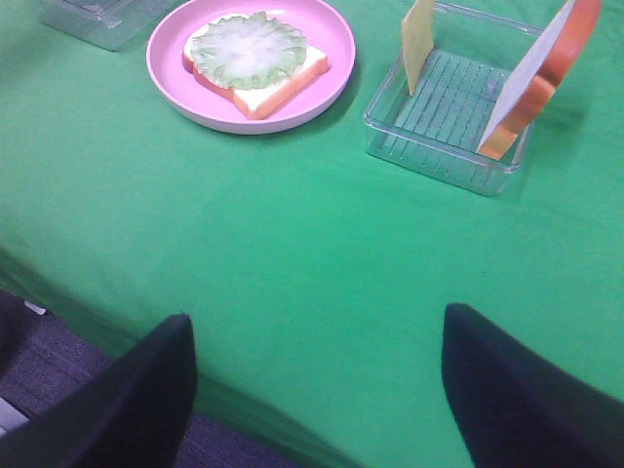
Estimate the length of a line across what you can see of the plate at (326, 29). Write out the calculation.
Real span ≈ 19.7 cm
Opposite edges: (147, 67), (352, 67)
Apparent span = 352 - 147 = 205 px
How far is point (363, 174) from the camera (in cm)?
43.9
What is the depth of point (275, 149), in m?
0.453
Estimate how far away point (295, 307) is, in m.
0.367
